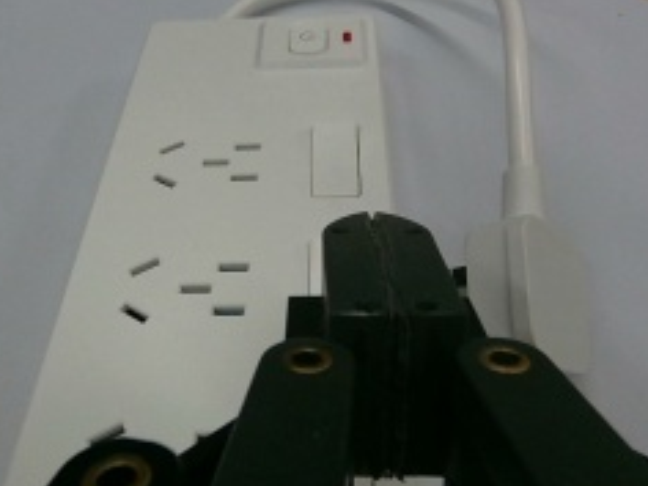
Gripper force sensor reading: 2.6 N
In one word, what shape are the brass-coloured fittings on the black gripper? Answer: Round
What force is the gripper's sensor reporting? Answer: The gripper's sensor is reporting a force of 2.6 N.
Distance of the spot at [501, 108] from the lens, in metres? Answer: ~0.223 metres
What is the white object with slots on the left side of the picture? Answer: A power strip
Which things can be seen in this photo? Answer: Power strip, plug, cords, black gripper
